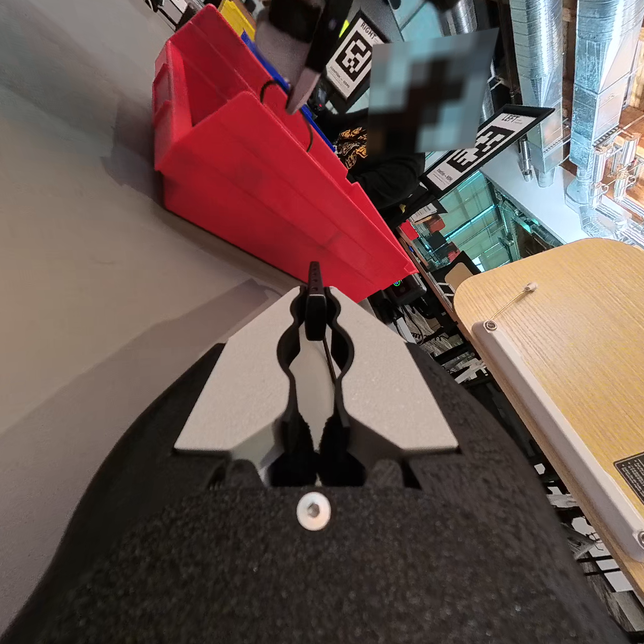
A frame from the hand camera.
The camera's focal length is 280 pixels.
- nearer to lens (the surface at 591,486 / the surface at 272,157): the surface at 272,157
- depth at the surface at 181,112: 197 mm
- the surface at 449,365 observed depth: 2791 mm
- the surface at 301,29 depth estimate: 216 mm
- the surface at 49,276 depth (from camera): 122 mm
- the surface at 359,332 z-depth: 101 mm
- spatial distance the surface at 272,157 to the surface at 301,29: 122 mm
